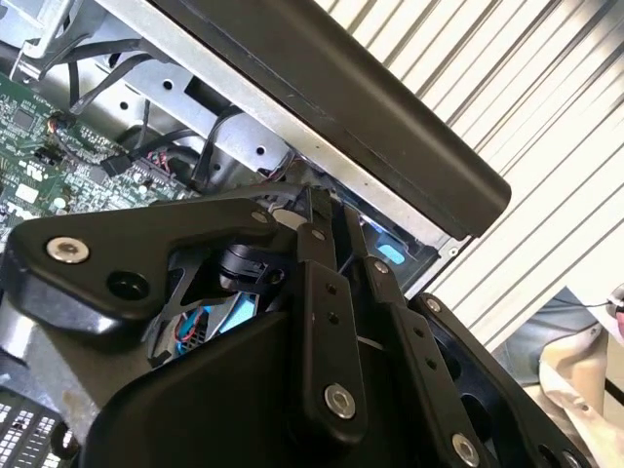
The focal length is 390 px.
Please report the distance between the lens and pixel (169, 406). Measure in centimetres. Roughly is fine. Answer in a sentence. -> From the lens, pixel (169, 406) is about 6 cm away.
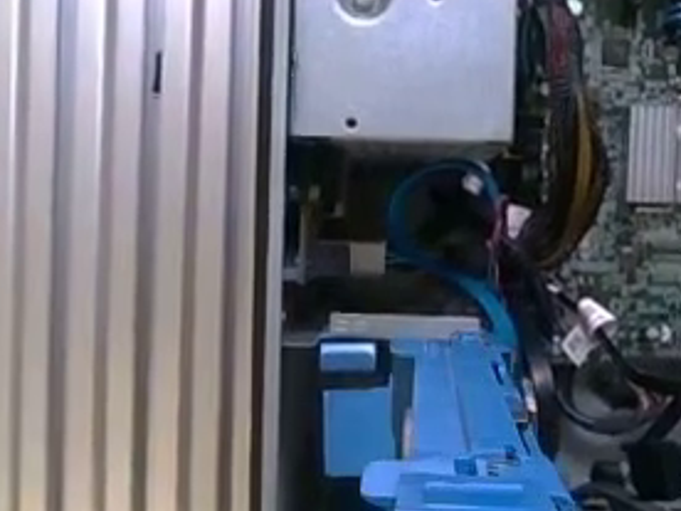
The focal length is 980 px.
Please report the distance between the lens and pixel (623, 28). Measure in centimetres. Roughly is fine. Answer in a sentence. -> From the lens, pixel (623, 28) is about 41 cm away.
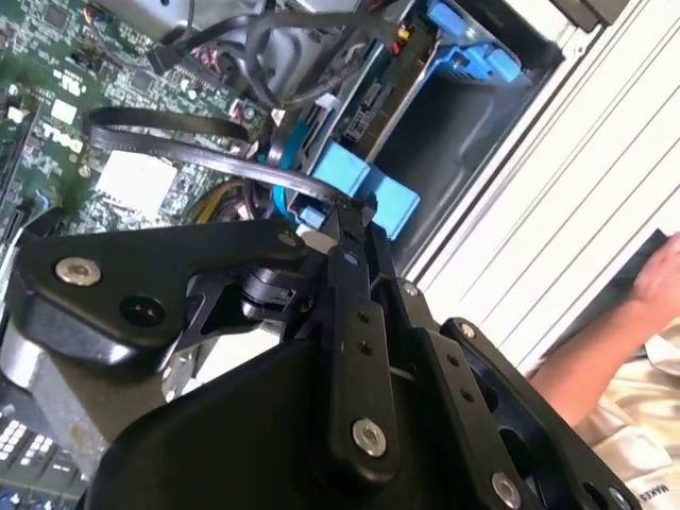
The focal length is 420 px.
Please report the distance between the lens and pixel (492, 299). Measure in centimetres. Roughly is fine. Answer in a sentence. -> From the lens, pixel (492, 299) is about 43 cm away.
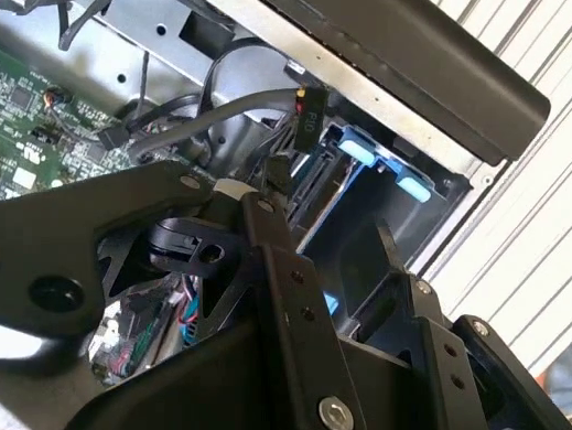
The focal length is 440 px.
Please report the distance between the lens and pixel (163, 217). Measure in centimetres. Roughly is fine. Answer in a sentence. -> From the lens, pixel (163, 217) is about 10 cm away.
